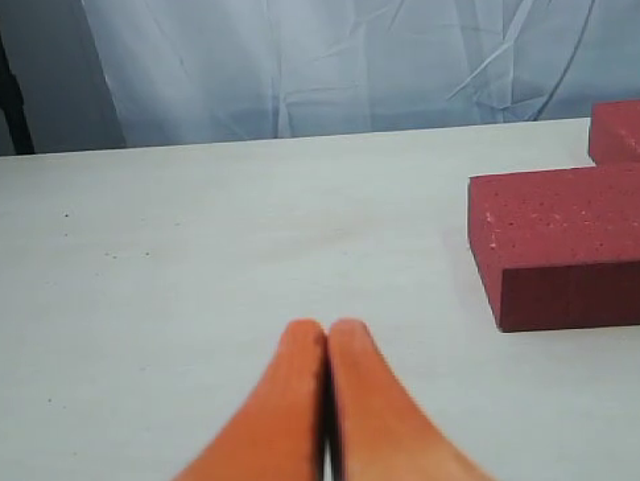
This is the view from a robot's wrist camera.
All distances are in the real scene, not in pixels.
(1) Now find how far the spot at <263, 151> is from the spot at <619, 221>.
Solution: About 15.0in
(2) Estimate the camera's range to the spot at <182, 448>.
Solution: About 14.4in
(3) Please tell me the depth of the spot at <619, 221> as seen from the camera.
Solution: About 16.3in
(4) Between the spot at <60, 323> and the spot at <345, 225>, how far is it?
Solution: About 9.0in
